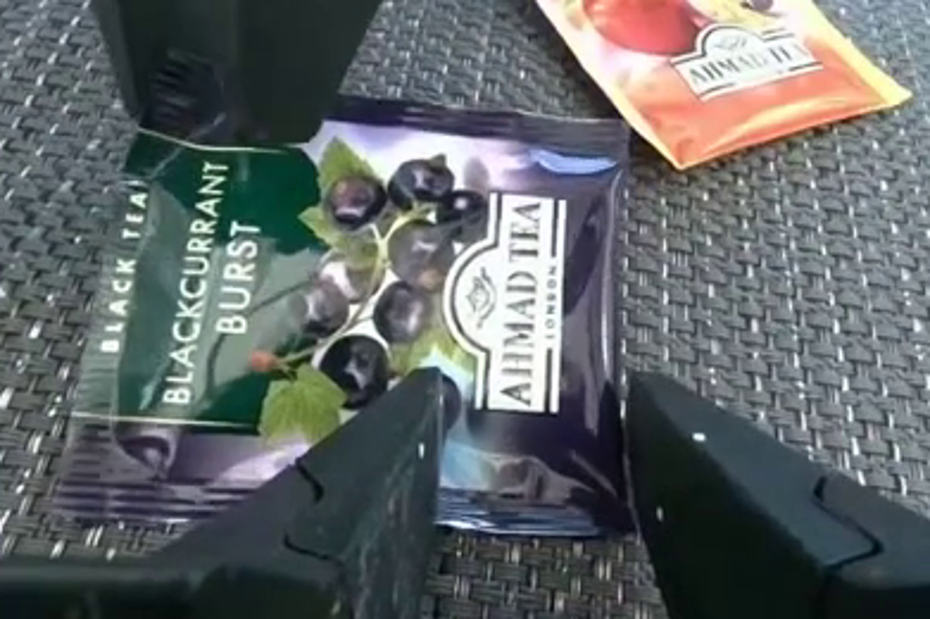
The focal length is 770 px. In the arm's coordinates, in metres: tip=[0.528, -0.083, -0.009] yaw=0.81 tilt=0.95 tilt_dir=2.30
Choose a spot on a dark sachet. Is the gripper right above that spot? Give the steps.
Dark sachet: at (362, 255)
Spot straight below the gripper: (540, 409)
Offset right in the picture ≈ -0.026 m
Offset up in the picture ≈ 0.014 m
Picture right, in the arm's axes = (cos(yaw), sin(yaw)) = (cos(0.81), sin(0.81)) = (0.689, 0.724)
Picture up, in the arm's axes = (-sin(yaw), cos(yaw)) = (-0.724, 0.689)
Move = offset right × picture right + offset up × picture up = -0.026 × (0.689, 0.724) + 0.014 × (-0.724, 0.689) = (-0.028, -0.009) m
New position = tip + move = (0.528, -0.083) + (-0.028, -0.009) = (0.500, -0.092) m
Distance to move = √((-0.028)² + (-0.009)²) = 0.029 m
Lined up (within 0.02 m)? 0.029 ≥ 0.02, so no
